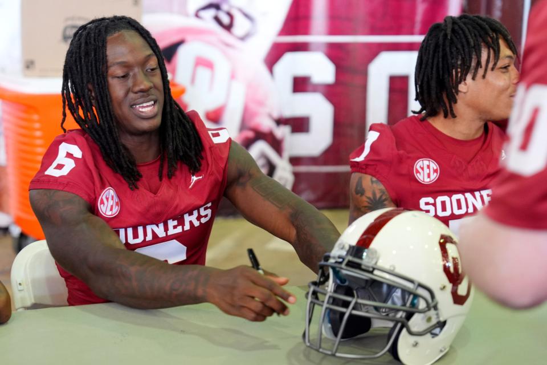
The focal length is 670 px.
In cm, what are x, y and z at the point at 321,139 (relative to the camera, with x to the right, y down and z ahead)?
(33, -30, 464)

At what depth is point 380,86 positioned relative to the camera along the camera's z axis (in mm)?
4621

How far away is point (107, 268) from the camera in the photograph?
5.01 feet

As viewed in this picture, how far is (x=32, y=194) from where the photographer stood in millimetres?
1686

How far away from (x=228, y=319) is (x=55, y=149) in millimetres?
680

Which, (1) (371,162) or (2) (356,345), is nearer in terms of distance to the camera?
(2) (356,345)

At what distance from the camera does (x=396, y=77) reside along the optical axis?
4.61 meters

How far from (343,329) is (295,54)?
3.37m

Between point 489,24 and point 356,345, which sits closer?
point 356,345

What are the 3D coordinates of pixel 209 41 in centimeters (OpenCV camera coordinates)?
(-41, -91, 434)

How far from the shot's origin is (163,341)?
1378mm

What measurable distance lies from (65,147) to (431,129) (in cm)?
111

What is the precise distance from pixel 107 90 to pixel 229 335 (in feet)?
2.67

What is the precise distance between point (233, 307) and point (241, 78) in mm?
3227

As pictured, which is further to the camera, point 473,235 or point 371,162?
point 371,162

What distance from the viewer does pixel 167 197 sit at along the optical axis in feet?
5.92

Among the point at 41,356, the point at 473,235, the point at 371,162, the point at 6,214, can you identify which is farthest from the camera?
the point at 6,214

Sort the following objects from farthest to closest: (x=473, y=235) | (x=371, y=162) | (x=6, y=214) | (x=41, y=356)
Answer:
(x=6, y=214), (x=371, y=162), (x=41, y=356), (x=473, y=235)

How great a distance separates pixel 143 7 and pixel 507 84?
271cm

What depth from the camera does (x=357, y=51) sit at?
4.59m

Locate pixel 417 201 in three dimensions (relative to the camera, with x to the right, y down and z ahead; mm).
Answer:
(433, 57, 2018)

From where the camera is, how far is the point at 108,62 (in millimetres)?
1840

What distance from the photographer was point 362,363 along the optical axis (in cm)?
131
